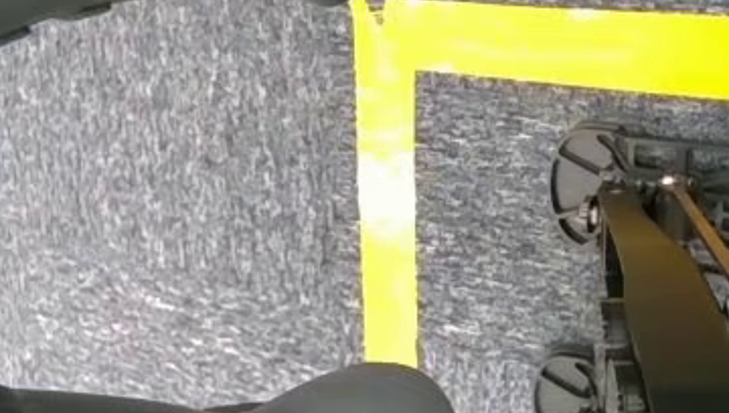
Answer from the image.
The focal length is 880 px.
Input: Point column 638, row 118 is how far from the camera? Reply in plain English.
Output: It's about 26.2 inches away.
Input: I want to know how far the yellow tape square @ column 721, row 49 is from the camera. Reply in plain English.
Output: Depth: 24.2 inches.
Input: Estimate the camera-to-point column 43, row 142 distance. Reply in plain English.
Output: 43.4 inches, roughly.
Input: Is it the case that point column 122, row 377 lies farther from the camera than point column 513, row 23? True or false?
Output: True.
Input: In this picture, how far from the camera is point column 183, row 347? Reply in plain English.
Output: The depth is 42.4 inches.
